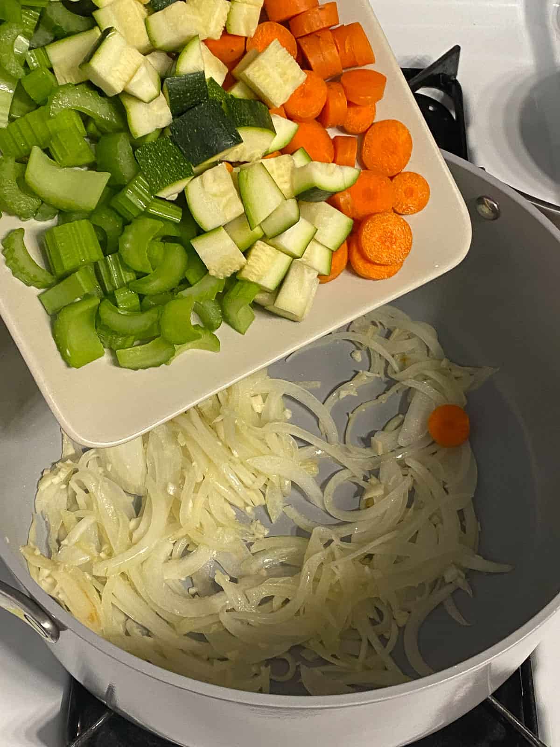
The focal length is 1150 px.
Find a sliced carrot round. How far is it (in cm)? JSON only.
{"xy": [387, 147], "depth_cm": 58.2}
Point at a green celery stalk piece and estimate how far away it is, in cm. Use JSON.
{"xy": [63, 183], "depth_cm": 52.3}
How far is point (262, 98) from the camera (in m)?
0.555
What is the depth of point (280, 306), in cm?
55.6
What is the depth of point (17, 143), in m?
0.524
